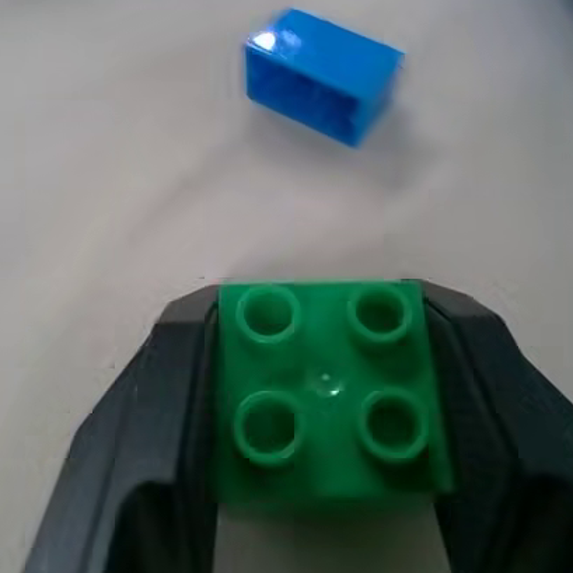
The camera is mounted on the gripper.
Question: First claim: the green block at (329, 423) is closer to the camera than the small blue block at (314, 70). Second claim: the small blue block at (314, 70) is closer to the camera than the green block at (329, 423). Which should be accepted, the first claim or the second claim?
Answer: the first claim

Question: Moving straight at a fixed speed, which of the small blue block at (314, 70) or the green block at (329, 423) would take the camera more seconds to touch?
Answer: the small blue block

